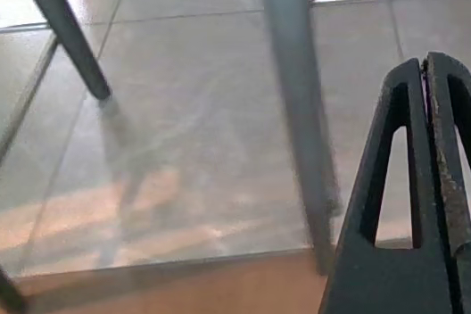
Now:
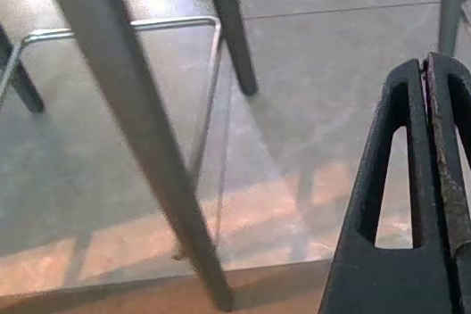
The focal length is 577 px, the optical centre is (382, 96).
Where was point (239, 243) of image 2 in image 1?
[49, 249]
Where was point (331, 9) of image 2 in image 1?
[206, 12]
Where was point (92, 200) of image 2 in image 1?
out of view
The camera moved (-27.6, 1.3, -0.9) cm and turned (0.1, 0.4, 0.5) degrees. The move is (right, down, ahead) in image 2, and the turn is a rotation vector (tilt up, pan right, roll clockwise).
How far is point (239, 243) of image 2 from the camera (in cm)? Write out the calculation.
Match in image 1: (49, 249)
Lens distortion: small
Corrected for the turn = (49, 249) rotated by (-0.1, -0.4, -0.5) degrees = (45, 254)
Parallax in x = 45 − 239 = -194 px
Pixels from centre = 45 − 382 = -337 px
Depth = (focal length × move right − pixels from centre × move ahead) ÷ parallax = (577 × (-27.6) − (-337) × (-0.9)) ÷ (-194) = (-15925.2 − 303.3) ÷ (-194) = -16228.5 ÷ (-194) = 83.7 cm
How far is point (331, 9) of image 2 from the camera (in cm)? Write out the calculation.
Match in image 1: (206, 12)
Lens distortion: small
Corrected for the turn = (206, 12) rotated by (-0.1, -0.4, -0.5) degrees = (201, 14)
Parallax in x = 201 − 331 = -130 px
Pixels from centre = 201 − 382 = -181 px
Depth = (focal length × move right − pixels from centre × move ahead) ÷ parallax = (577 × (-27.6) − (-181) × (-0.9)) ÷ (-130) = (-15925.2 − 162.9) ÷ (-130) = -16088.1 ÷ (-130) = 123.8 cm
